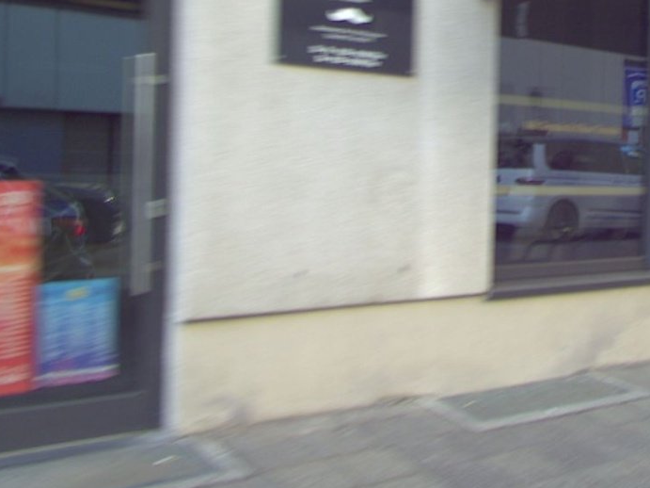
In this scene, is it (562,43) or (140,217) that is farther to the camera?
(562,43)

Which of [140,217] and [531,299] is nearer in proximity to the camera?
[140,217]

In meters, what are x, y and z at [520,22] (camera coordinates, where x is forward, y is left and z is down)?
(10.09, -2.17, -2.37)

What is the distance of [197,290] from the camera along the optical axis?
14.2 ft

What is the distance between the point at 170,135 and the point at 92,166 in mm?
363

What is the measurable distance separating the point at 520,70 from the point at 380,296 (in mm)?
6049

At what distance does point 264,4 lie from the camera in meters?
4.36

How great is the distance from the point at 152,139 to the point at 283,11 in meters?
0.82

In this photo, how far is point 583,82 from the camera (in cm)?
1026

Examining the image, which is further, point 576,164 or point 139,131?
point 576,164

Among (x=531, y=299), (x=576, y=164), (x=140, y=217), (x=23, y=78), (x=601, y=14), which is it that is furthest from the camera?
(x=601, y=14)

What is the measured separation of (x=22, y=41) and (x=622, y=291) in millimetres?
3712

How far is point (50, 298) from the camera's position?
4065 mm

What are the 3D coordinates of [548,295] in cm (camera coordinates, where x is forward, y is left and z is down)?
(544, -133, 30)

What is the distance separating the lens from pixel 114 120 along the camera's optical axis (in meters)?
4.16

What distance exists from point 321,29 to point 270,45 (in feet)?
0.90

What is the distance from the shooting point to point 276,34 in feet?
14.4

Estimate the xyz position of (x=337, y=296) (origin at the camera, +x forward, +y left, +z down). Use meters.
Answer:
(4.67, -0.07, 0.24)

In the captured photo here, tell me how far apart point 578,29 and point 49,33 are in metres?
7.66

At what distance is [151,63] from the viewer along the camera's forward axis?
161 inches

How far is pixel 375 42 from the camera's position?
183 inches

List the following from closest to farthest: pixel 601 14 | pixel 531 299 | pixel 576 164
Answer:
pixel 531 299
pixel 576 164
pixel 601 14

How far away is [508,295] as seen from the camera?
207 inches
